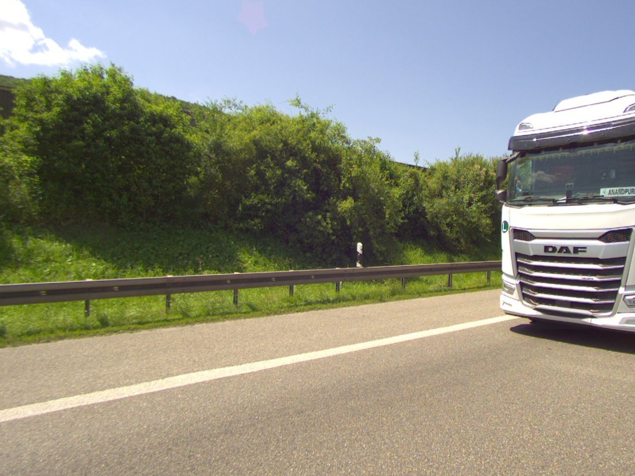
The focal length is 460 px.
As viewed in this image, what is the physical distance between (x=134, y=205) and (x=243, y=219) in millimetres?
3047

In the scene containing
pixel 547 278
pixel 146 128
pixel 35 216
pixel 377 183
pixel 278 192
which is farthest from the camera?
pixel 377 183

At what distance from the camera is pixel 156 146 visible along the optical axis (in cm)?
1238

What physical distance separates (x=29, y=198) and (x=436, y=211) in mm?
14064

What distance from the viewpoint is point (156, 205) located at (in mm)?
12909

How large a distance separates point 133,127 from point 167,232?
9.08 ft

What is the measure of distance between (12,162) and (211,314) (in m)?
7.94

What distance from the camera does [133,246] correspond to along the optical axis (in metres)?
11.8

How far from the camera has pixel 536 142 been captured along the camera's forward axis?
6.93 m

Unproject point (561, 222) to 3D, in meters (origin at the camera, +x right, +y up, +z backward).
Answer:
(3.61, 0.23, -6.58)

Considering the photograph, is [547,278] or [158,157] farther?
[158,157]

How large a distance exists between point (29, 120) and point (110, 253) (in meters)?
3.80

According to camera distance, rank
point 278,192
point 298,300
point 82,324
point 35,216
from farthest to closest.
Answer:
point 278,192 > point 35,216 > point 298,300 > point 82,324

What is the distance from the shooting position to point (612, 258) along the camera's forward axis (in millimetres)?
6414

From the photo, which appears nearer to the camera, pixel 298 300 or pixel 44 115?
pixel 298 300

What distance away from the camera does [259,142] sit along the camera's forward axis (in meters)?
14.3

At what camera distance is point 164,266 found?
1142 cm

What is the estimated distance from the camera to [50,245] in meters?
10.6

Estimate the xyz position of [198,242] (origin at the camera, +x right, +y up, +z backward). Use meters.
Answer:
(-3.22, -0.11, -12.72)

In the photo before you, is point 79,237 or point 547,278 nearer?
point 547,278

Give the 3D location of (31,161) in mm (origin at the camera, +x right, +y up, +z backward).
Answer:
(-6802, 1754, -11351)

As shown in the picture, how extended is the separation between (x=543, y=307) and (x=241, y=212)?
9.39 metres

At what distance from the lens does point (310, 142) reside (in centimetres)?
1498
